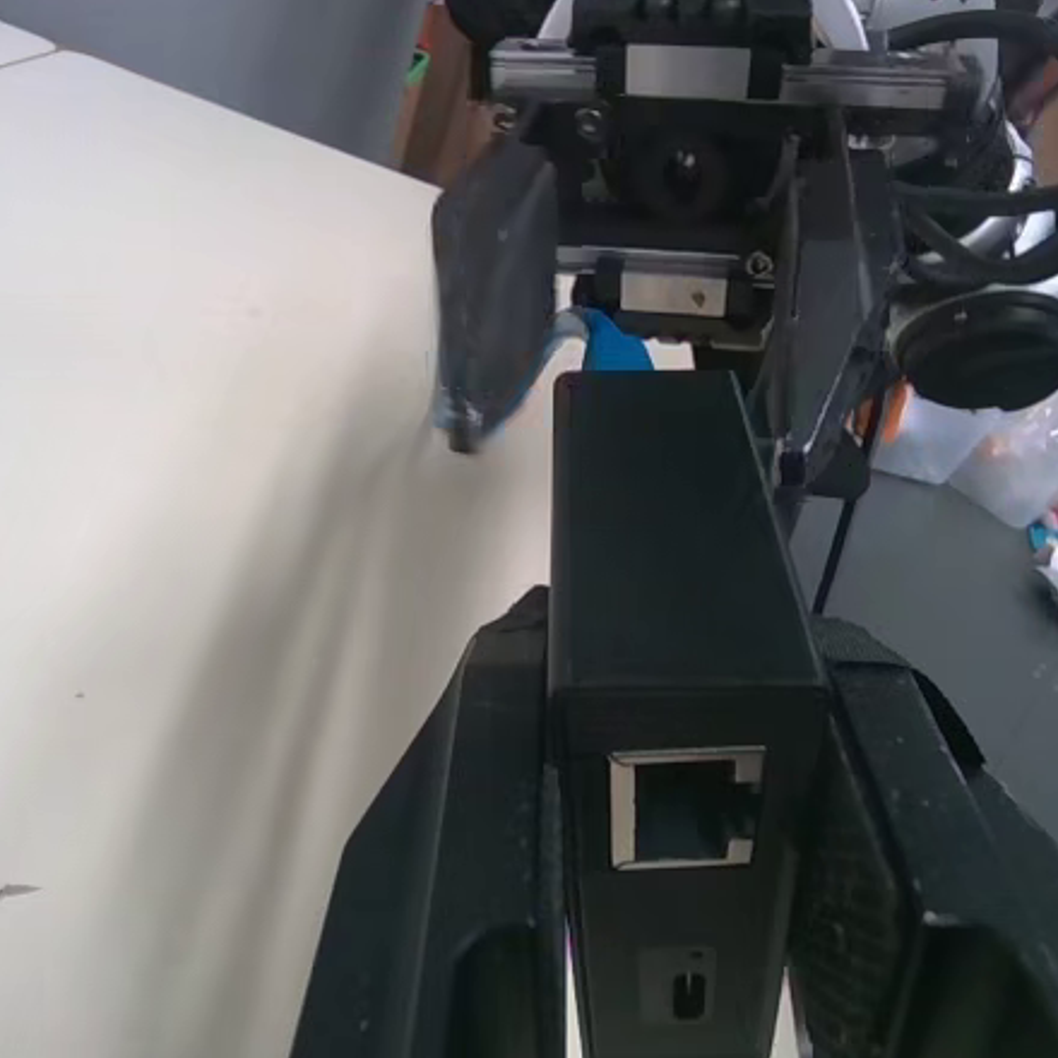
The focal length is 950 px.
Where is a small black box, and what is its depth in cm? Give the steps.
Pixel: (686, 674)
Opposite edges: (551, 723), (827, 712)
Span in the image = √((827 − 551)² + (723 − 712)²) = 276 px
Physical span ≈ 2.0 cm
Depth = focal length × physical span / span in the image = 950 × 2.0 / 276 = 6.9 cm
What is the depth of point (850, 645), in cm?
7.8
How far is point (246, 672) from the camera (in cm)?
23.3
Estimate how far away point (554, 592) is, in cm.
7.5
